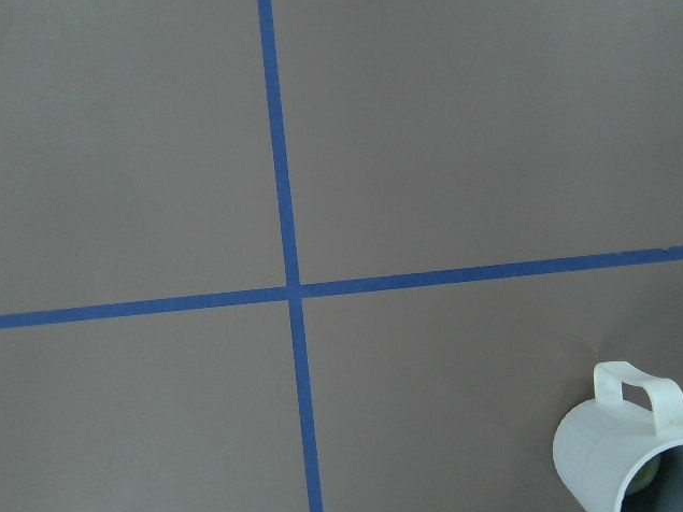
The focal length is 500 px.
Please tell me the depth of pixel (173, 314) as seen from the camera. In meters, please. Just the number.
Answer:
0.368
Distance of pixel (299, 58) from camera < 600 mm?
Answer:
Yes.
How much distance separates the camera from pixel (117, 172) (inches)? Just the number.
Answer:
14.6
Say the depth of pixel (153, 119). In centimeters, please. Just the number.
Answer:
36.9
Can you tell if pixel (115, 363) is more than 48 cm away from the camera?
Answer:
No.
